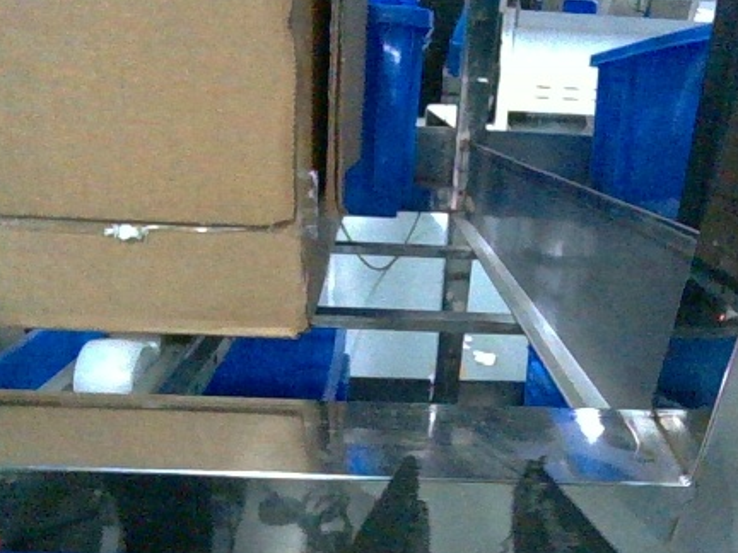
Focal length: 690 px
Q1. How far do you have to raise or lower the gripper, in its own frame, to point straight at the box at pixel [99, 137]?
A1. 0.5 cm up

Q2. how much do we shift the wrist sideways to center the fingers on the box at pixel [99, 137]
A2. 12.0 cm left

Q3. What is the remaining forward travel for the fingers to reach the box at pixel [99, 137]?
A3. 16.4 cm

